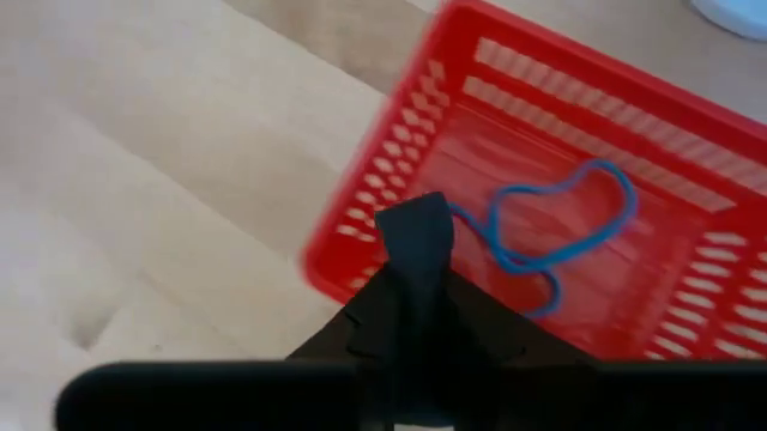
The red basket @ [358, 240]: still ahead of the fingertips after they advance 80mm in the direction they face?
nope
Is the pointing axis of your fingers within 10mm of the red basket @ [358, 240]?
nope
